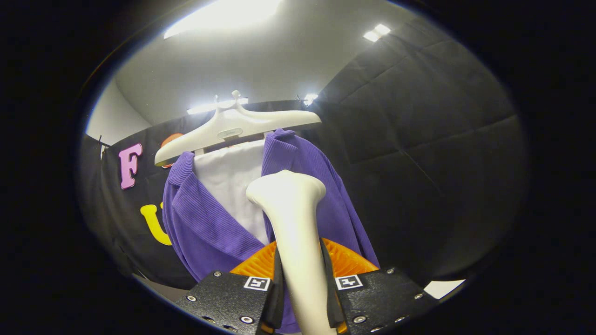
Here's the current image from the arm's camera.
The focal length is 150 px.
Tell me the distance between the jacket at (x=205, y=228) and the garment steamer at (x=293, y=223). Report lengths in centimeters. 12.9
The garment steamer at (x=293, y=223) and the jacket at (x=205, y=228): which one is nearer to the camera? garment steamer
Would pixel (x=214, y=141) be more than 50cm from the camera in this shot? no
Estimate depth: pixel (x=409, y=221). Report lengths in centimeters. 47.1
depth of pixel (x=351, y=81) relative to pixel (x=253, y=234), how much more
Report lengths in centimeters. 42.3
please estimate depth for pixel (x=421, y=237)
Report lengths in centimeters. 41.1
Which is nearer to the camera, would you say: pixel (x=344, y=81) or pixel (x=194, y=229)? pixel (x=194, y=229)
